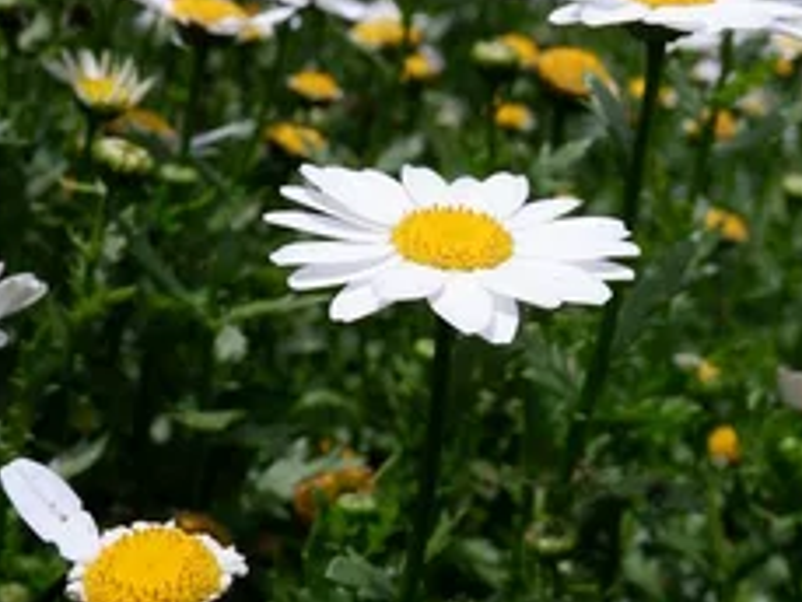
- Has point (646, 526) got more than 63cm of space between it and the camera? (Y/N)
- N
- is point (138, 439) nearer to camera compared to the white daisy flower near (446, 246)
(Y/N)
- N
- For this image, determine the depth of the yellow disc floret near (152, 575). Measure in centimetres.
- ~22.5cm
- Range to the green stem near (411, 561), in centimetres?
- ~24.5cm
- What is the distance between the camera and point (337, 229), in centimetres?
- ~24.4cm
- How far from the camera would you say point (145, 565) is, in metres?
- ~0.227m
